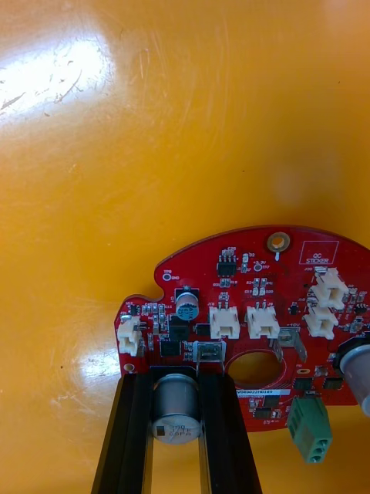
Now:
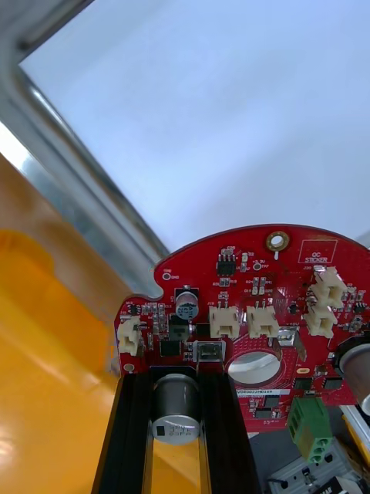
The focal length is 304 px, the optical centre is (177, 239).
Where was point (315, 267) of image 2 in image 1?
moved
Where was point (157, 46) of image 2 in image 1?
out of view
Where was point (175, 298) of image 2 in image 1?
moved
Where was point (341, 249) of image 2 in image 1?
on the gripper
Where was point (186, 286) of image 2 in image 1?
moved
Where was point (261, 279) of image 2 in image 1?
moved
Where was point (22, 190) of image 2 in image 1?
out of view
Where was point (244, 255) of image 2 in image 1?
moved
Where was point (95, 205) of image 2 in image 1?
out of view
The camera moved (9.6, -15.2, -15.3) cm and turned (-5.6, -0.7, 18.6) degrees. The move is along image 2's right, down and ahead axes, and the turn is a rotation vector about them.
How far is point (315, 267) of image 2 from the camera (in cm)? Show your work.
Match in image 1: it moved, so can't triangulate
Depth by eye ≈ 8.7 cm
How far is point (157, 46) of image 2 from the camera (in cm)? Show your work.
Match in image 1: out of view, so can't triangulate
Depth by eye ≈ 15.3 cm
